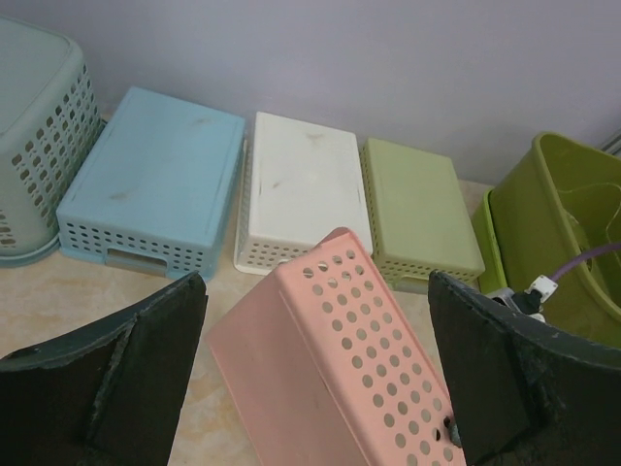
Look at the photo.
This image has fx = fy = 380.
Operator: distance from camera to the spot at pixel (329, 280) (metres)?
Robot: 0.29
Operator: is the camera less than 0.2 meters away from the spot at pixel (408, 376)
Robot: No
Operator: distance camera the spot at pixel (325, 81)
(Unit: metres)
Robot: 0.66
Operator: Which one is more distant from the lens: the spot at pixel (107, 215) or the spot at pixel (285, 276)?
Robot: spot at pixel (107, 215)
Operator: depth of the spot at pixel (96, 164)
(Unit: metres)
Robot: 0.50
